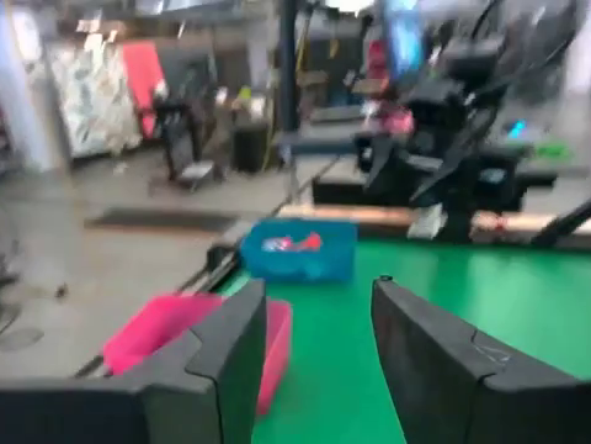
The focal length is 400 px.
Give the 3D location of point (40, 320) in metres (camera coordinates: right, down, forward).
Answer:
(-1.434, 0.550, 2.172)

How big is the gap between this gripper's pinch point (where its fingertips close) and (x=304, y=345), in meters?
0.416

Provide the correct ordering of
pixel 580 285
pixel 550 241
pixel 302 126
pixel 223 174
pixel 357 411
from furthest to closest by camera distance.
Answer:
pixel 223 174 → pixel 302 126 → pixel 550 241 → pixel 580 285 → pixel 357 411

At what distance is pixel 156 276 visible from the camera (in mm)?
2547

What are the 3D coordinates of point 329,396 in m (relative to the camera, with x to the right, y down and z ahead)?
(0.036, 0.185, 0.420)

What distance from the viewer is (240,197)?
156.75 inches

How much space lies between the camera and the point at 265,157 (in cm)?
449.8

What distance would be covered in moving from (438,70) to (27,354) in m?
2.215

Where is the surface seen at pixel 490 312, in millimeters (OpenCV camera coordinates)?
(259, 120, 533)

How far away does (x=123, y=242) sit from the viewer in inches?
123.51

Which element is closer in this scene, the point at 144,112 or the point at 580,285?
the point at 580,285

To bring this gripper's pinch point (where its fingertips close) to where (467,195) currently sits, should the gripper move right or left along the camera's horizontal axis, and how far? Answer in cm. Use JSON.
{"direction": "right", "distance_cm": 18.4}

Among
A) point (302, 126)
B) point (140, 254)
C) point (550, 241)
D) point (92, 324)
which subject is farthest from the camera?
point (140, 254)

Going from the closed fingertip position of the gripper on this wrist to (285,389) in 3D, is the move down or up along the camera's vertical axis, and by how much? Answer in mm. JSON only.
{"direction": "down", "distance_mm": 163}

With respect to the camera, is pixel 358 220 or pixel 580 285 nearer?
pixel 580 285

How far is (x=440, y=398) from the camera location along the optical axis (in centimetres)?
7.0

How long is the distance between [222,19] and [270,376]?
493.8 centimetres

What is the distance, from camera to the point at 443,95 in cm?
42.3

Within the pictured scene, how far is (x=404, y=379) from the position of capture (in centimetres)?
8.5

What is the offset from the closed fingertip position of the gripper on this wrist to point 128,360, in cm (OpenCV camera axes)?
(-17.8, 12.2, 29.2)

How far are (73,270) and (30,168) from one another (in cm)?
302.7

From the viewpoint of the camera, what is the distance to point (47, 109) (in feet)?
15.718

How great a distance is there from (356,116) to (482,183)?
870 millimetres

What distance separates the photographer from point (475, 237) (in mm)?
729

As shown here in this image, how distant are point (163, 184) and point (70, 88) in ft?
4.959

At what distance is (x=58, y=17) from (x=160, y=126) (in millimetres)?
1814

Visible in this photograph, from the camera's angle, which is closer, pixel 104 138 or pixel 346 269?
pixel 346 269
